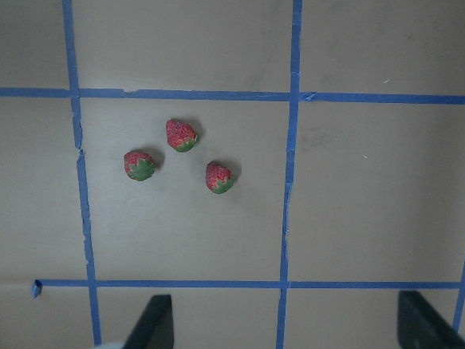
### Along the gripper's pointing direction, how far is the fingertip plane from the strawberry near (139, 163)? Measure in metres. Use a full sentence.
In the pointing direction, the distance still to close between the jaws and the strawberry near (139, 163) is 0.243 m.

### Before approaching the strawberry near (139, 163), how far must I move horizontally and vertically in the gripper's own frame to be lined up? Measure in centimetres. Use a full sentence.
To center the strawberry near (139, 163) on the tool axis, the gripper moves 14.0 cm left and 3.8 cm up.

